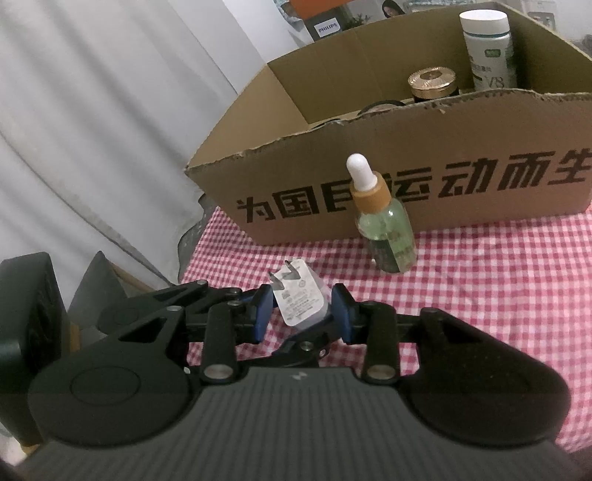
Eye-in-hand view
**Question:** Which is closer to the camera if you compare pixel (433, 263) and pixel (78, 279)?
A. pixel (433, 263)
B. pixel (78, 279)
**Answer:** A

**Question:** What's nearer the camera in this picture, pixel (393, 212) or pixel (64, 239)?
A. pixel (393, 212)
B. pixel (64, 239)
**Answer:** A

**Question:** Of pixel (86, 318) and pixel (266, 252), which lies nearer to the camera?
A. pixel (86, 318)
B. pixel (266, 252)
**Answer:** B

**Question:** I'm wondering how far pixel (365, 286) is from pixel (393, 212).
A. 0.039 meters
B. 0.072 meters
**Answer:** B

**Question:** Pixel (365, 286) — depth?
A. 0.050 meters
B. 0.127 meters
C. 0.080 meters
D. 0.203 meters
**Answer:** D

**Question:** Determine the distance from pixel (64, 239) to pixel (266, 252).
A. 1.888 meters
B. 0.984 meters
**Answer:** B

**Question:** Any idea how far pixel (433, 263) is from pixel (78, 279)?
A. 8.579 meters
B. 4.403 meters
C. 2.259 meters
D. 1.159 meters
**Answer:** D

